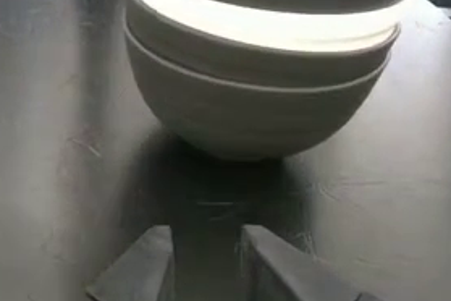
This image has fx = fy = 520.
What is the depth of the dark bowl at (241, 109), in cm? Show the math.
Actual size ≈ 11.0 cm
Edges: (140, 91), (358, 106)
Apparent size = √((358 - 140)² + (106 - 91)²) = 219 px
Distance = focal length × actual size / apparent size = 520 × 11.0 / 219 = 26.1 cm
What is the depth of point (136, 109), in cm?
35.8
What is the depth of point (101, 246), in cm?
25.6
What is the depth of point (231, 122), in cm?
25.3
